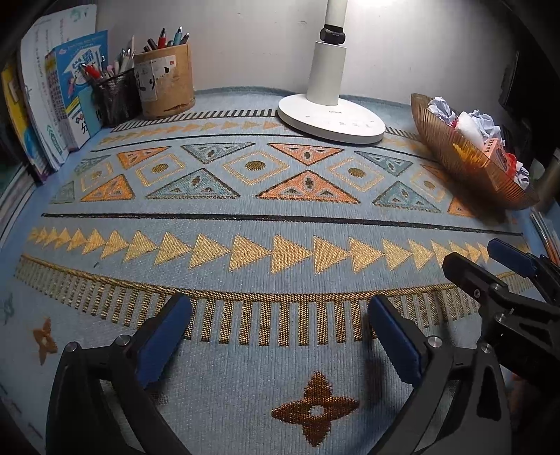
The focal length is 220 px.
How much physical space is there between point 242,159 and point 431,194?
20.8 cm

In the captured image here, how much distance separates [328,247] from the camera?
14.3 centimetres

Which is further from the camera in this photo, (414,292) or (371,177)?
(371,177)

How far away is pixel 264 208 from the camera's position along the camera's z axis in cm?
16.1

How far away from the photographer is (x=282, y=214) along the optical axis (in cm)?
15.8

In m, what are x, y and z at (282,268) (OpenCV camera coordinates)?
(0.003, 0.022, 0.131)

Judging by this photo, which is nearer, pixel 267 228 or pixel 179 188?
pixel 267 228

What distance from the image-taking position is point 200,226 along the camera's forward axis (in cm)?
14.8

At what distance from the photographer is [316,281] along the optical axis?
12.7cm

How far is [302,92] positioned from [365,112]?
0.412 ft

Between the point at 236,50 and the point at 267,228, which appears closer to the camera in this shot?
the point at 267,228

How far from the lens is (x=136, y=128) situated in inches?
10.13

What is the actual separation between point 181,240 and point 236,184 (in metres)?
0.068

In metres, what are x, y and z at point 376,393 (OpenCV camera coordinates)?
(0.054, 0.088, 0.085)

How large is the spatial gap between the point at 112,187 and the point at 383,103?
45.9 centimetres

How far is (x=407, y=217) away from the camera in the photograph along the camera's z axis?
0.167 meters

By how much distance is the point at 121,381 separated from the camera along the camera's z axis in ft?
0.140

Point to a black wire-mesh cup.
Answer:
[116, 96]
